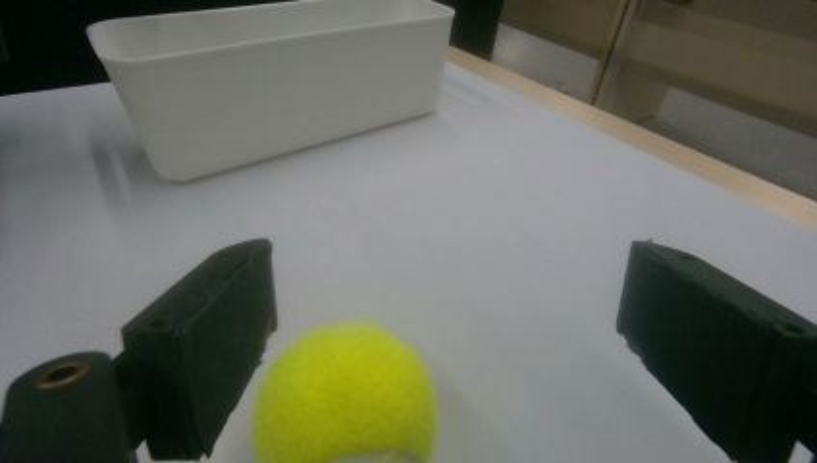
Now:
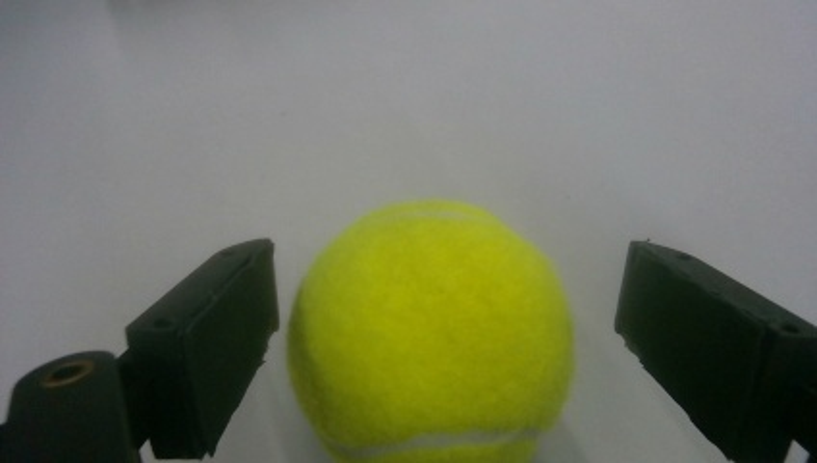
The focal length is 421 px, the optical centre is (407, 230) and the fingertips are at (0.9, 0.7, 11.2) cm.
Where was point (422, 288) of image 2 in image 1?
[330, 372]
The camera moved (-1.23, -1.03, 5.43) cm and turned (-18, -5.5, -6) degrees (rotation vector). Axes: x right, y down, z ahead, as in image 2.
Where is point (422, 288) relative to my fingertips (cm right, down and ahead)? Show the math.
In image 1: (330, 372)
Lens distortion: small
Corrected for the turn = (330, 372) rotated by (18, 5.5, 6) degrees = (367, 228)
Disparity in y = 228 − 288 = -60 px
Pixels from centre = 228 − 230 = -2 px
Depth = (focal length × move down − pixels from centre × move ahead) ÷ disparity = (421 × (-1.03) − (-2) × 5.43) ÷ (-60) = (-433.63 − (-10.86)) ÷ (-60) = -422.77 ÷ (-60) = 7.0 cm
Right of the camera = (x − centre x) × depth ÷ focal length = (422 − 407) × 7.0 ÷ 421 = 0.2 cm
Down from the camera = (y − centre y) × depth ÷ focal length = (288 − 230) × 7.0 ÷ 421 = 1.0 cm
Offset = (right, down, depth) − fingertips = (0.2, 1.0, 7.0) − (0.9, 0.7, 11.2) = (-0.7, 0.3, -4.2) cm
Would closing now pinch that exact spot? maybe
